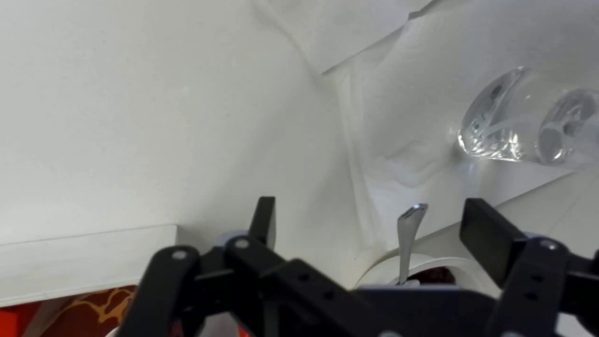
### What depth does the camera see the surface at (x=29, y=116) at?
That's 20.9 centimeters.

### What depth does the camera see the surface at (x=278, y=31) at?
That's 23.0 centimeters.

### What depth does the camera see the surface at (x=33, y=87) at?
That's 20.5 centimeters.

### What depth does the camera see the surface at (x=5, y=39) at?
That's 19.4 centimeters.

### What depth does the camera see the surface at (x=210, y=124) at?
That's 23.8 centimeters.

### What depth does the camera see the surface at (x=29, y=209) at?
That's 22.7 centimeters.

